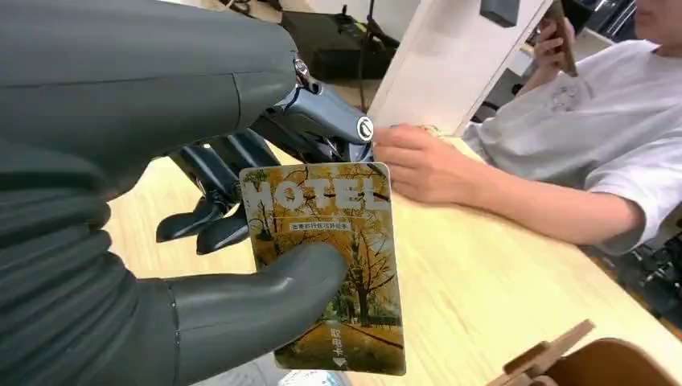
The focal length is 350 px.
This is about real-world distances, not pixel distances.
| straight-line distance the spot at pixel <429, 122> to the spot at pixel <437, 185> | 14.0 centimeters. |
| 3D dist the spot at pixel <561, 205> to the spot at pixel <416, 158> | 18.4 centimeters. |
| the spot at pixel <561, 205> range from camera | 39.7 centimeters. |
